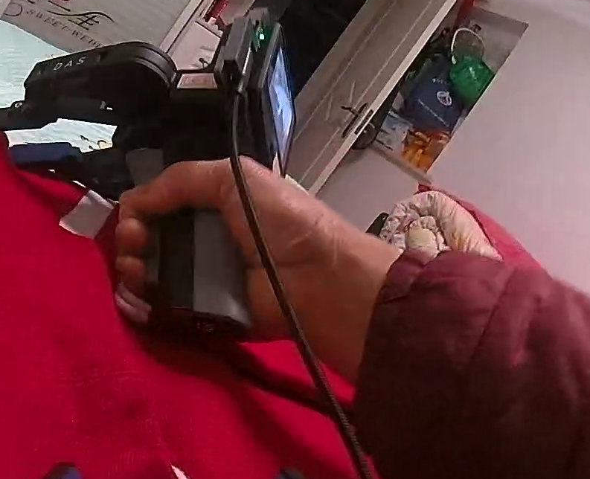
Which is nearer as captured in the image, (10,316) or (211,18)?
(10,316)

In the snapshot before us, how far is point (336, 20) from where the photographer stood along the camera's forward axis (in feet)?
12.62

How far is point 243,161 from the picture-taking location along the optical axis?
25.4 centimetres

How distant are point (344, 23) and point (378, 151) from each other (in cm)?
126.5

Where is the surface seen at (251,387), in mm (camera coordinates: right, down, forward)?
(-21, 74, 272)

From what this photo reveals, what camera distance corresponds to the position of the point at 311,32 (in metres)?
3.99

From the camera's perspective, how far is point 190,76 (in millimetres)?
276

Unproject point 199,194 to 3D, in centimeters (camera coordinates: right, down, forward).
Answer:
(-4.3, -2.1, 25.2)

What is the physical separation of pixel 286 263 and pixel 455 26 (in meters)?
3.14

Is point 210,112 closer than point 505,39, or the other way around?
point 210,112

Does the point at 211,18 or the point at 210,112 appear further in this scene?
the point at 211,18

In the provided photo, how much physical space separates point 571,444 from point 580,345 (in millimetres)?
36

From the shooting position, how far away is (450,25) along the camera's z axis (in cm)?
293.8

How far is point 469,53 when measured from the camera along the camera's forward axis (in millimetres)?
2862

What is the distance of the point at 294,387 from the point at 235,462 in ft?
0.30

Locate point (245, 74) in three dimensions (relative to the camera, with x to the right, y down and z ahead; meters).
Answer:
(-0.021, -0.081, 0.263)

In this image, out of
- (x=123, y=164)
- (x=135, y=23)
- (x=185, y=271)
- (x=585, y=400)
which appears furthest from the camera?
(x=135, y=23)

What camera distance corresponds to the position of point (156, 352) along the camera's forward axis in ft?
0.78

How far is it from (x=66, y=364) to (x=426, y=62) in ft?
10.08

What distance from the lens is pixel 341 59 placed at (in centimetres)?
333.3

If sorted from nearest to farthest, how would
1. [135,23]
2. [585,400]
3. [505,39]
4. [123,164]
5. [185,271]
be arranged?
[585,400], [185,271], [123,164], [135,23], [505,39]

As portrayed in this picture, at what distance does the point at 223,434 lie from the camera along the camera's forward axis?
21.5cm

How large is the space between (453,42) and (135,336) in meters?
3.06
